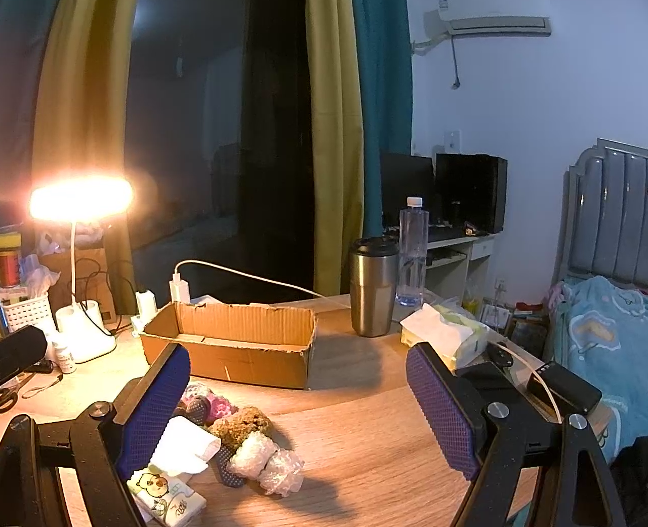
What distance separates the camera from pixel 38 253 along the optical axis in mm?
422

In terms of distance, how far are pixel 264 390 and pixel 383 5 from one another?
193.8 centimetres

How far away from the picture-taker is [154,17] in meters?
0.735

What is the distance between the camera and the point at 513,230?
1791 millimetres

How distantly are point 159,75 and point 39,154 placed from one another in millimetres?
540

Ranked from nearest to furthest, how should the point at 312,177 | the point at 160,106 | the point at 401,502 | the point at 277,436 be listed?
the point at 401,502
the point at 277,436
the point at 160,106
the point at 312,177

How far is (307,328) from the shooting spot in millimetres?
502

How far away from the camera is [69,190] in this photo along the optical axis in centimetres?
28.9

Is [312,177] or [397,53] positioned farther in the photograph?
[397,53]

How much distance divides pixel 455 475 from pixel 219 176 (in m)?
1.077

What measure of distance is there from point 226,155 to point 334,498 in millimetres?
1076

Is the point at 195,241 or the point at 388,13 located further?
the point at 388,13

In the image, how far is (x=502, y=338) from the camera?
49.1cm

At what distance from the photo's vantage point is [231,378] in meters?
0.408

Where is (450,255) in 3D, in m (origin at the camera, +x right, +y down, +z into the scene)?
(0.652, -0.038, 1.517)

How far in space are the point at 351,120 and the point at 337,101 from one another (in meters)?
0.097

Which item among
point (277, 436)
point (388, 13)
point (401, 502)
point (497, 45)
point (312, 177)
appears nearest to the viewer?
point (401, 502)

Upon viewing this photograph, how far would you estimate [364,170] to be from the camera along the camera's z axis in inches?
45.22

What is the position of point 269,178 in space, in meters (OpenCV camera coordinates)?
(-0.209, -0.327, 1.160)

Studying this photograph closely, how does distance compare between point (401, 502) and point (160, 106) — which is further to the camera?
point (160, 106)

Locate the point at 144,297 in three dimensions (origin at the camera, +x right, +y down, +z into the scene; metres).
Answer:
(-0.318, 0.062, 0.487)

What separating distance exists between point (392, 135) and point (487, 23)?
3.905ft

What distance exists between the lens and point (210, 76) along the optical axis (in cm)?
95.3
